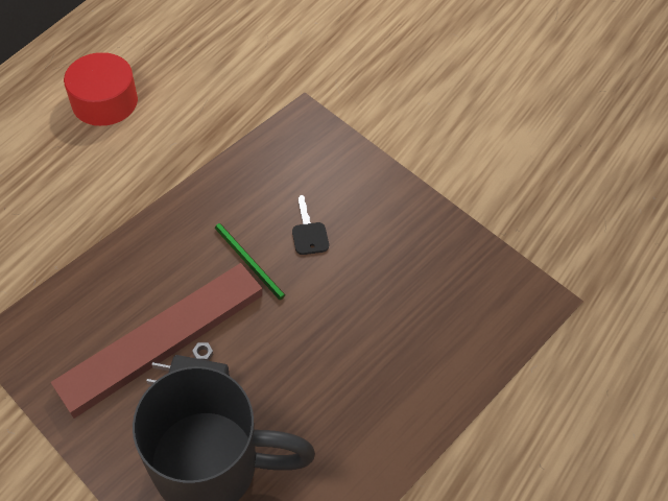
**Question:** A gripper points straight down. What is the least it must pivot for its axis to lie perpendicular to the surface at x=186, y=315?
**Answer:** 0 degrees.

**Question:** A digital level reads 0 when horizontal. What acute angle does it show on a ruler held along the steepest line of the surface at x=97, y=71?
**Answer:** 0 degrees.

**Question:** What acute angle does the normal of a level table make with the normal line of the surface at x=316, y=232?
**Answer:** 0 degrees.

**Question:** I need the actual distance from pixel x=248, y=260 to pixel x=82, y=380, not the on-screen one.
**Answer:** 6.1 inches.

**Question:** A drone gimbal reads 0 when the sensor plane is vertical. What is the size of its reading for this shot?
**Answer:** 58 degrees.

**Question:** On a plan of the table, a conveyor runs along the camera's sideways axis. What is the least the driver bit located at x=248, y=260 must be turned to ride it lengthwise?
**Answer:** 50 degrees.

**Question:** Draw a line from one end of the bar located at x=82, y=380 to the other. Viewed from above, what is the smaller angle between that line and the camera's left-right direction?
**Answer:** 39 degrees.

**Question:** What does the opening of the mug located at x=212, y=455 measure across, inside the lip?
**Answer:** 2.7 inches.

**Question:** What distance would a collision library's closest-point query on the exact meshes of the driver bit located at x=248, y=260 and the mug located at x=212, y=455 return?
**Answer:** 3.9 inches.

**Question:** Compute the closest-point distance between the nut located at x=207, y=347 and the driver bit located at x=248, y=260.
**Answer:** 2.5 inches.

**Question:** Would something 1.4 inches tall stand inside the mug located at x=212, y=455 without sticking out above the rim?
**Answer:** Yes.

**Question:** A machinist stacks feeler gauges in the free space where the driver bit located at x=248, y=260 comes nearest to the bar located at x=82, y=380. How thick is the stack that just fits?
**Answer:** 0.2 inches.

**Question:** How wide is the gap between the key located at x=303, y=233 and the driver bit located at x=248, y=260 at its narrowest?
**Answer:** 1.3 inches.

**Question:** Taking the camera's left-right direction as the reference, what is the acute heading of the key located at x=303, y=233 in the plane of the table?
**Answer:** 79 degrees.

